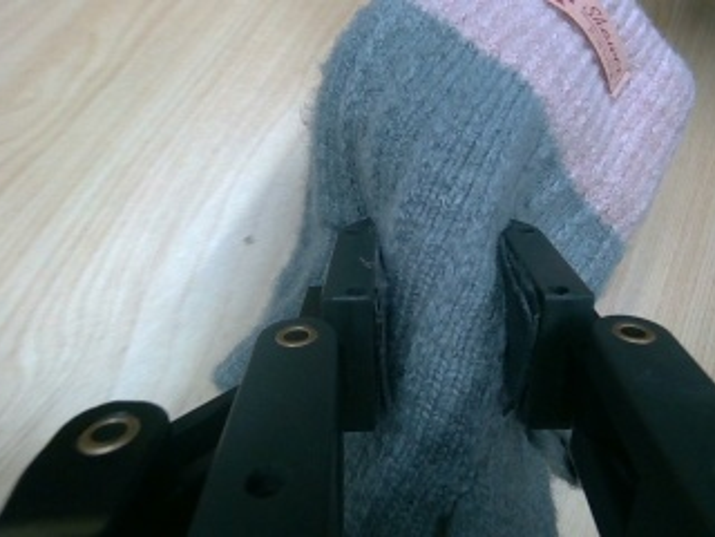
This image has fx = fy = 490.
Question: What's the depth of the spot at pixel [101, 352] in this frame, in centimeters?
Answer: 19.2 centimeters, roughly.

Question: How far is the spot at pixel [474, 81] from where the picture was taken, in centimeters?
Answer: Looks like 9.9 centimeters.

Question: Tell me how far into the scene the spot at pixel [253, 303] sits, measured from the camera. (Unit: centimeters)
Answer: Its depth is about 20.0 centimeters.

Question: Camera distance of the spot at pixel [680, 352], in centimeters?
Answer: Maybe 6.4 centimeters.

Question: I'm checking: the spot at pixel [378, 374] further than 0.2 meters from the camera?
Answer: no

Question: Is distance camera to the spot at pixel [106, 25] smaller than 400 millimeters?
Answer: yes

